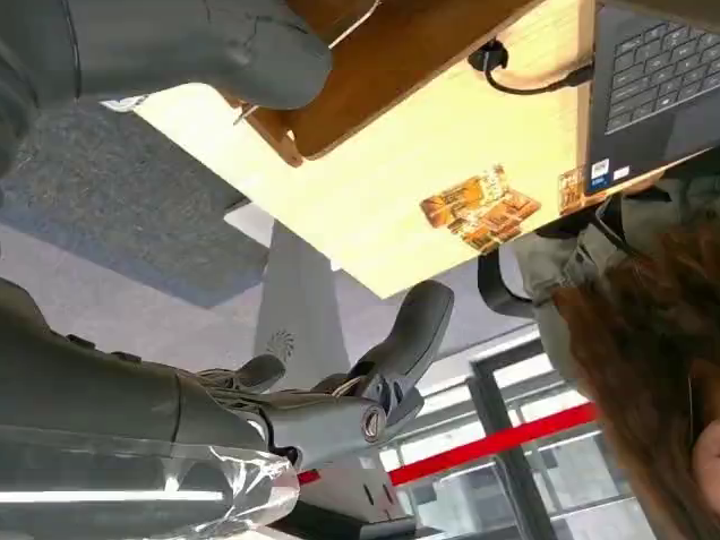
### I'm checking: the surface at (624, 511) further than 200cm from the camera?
Yes

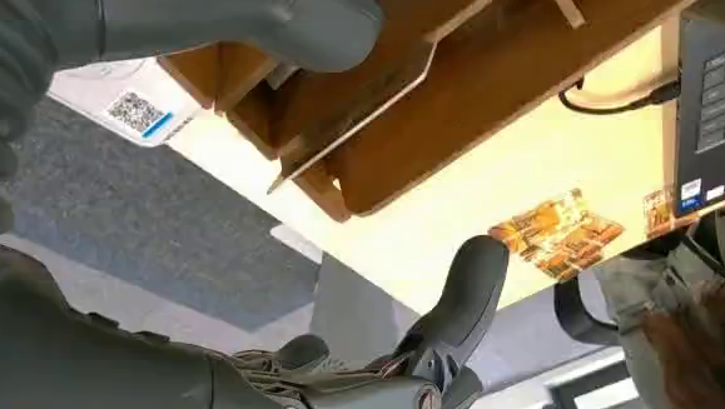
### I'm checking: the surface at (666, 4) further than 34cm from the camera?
No

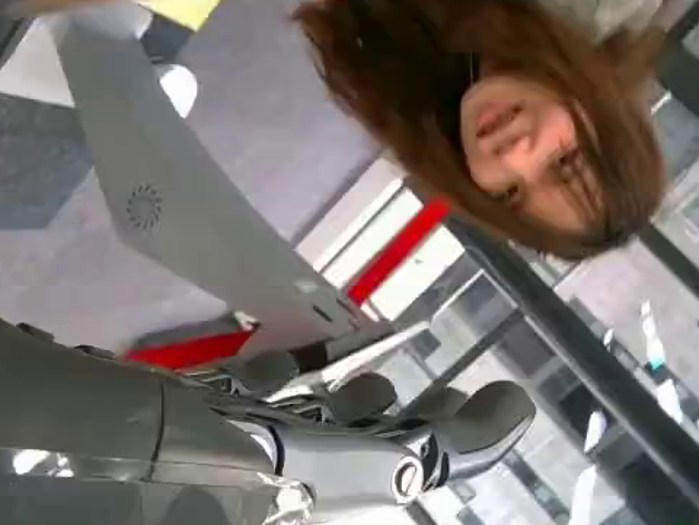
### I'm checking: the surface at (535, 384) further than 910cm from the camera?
No

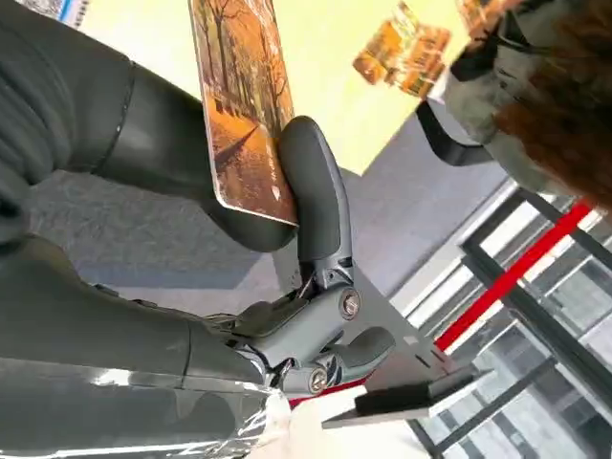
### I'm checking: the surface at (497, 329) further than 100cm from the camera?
Yes

